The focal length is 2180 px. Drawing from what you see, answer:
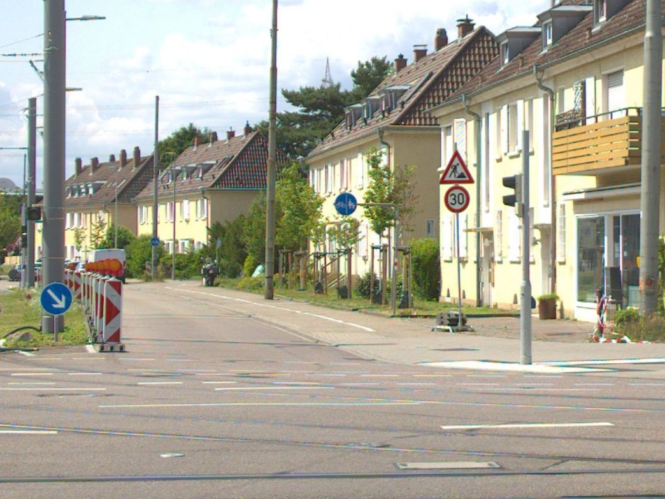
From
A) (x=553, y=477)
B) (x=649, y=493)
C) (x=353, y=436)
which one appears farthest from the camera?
(x=353, y=436)

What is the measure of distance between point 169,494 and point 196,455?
2341mm

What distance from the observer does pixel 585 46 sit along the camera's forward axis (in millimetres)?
56276

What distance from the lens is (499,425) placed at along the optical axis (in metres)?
17.9

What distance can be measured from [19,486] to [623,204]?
123ft

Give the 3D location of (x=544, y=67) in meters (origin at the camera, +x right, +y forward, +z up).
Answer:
(5.89, 60.38, 5.02)

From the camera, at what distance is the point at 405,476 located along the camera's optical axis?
13957 mm

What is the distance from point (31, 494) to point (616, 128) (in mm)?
34612

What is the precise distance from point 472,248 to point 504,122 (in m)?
6.75

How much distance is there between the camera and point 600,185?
52.3 meters

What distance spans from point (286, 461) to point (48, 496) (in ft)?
7.80

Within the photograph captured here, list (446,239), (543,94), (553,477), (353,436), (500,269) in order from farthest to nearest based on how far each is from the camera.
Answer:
(446,239) → (500,269) → (543,94) → (353,436) → (553,477)

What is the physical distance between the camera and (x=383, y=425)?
59.0 ft

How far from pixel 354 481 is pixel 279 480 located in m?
0.48

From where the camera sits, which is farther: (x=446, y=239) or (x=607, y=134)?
(x=446, y=239)

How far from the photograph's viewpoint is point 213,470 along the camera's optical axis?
1431 centimetres

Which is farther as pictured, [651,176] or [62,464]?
[651,176]

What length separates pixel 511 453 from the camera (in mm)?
15415

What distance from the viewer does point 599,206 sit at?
5232 centimetres

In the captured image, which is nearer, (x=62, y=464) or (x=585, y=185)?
(x=62, y=464)

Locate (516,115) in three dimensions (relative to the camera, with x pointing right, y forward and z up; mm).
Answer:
(5271, 62379, 3817)

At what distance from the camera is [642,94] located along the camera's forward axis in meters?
48.7

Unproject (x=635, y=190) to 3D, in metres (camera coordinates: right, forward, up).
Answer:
(6.63, 47.59, 1.29)
